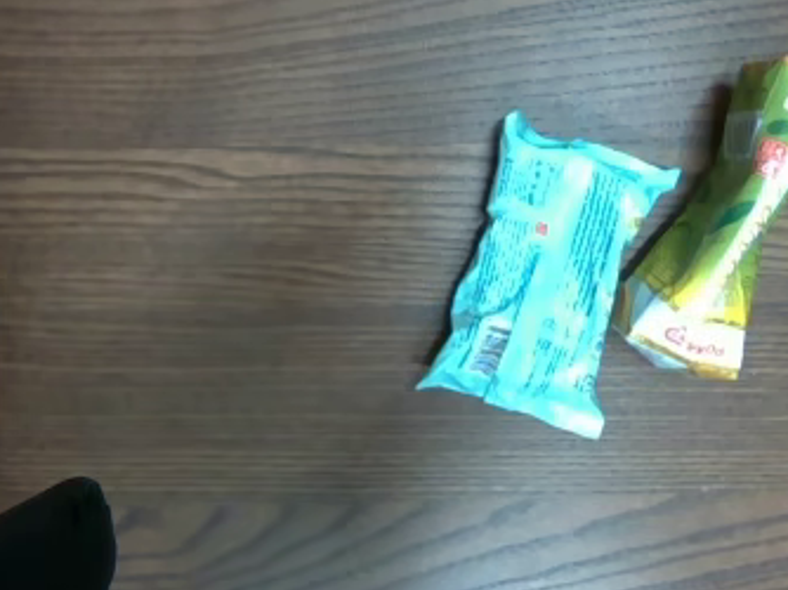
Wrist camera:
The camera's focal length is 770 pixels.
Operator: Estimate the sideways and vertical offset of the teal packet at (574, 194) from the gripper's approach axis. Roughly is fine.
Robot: 3 centimetres right and 5 centimetres down
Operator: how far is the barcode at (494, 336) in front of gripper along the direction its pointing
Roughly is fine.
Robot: 21 centimetres
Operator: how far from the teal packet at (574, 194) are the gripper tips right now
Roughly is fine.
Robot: 24 centimetres
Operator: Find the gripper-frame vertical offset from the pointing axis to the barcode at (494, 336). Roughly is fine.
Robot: 10 centimetres down
